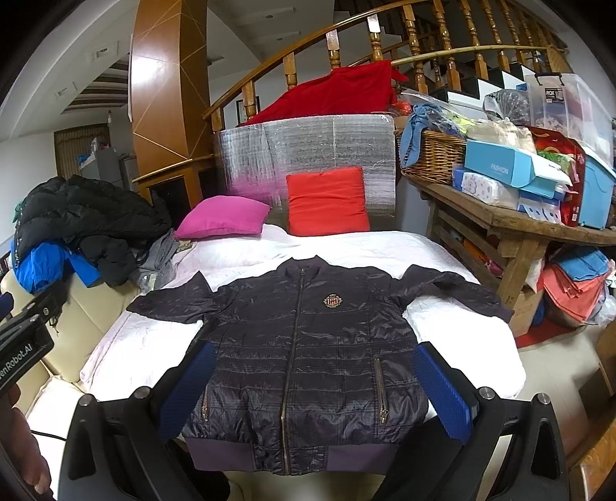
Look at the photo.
> Locate the wooden tabletop with one point. Answer "skip" if you can't see it.
(512, 220)
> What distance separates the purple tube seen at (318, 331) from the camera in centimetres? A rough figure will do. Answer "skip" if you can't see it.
skip
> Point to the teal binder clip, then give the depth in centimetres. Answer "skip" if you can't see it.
skip
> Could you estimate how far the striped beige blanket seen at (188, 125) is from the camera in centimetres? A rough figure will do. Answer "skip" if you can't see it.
skip
